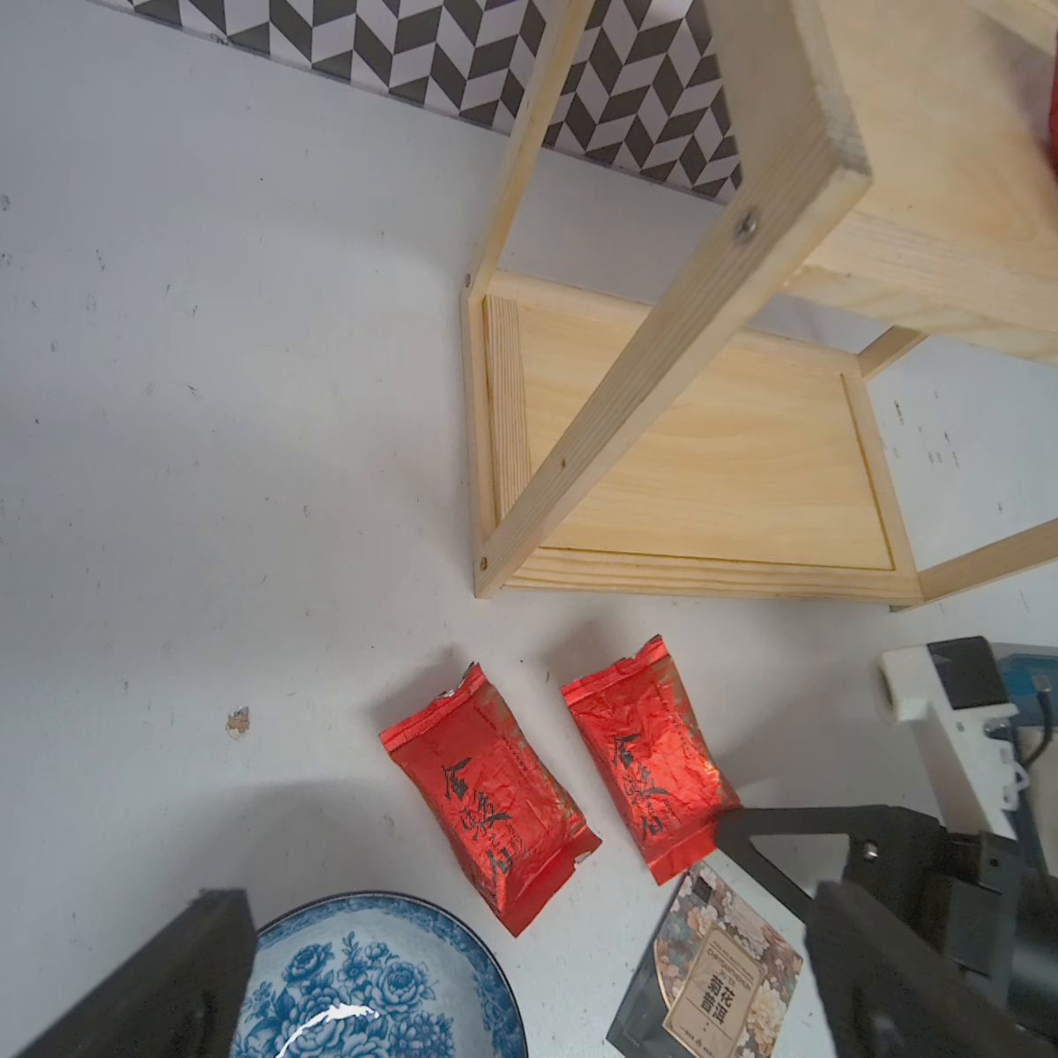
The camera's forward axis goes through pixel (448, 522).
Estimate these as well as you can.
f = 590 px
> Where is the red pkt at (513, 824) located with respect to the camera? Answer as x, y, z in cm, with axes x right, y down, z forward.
(0.9, 10.9, 25.8)
